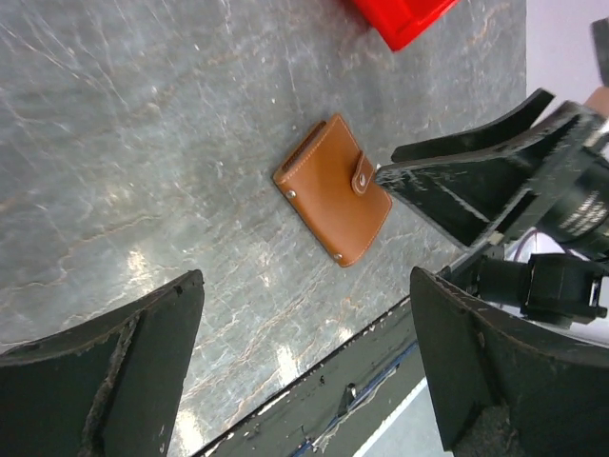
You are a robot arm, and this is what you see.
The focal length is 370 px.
Operator: How far back from the lens is the brown card holder at pixel column 326, row 178?
[1] 13 centimeters
[2] 61 centimeters
[3] 28 centimeters
[4] 132 centimeters
Robot: 3
Operator: Test item: indicate whether the brown card holder at pixel column 326, row 178 is located left or right of the gripper.
[1] right
[2] left
Robot: 1
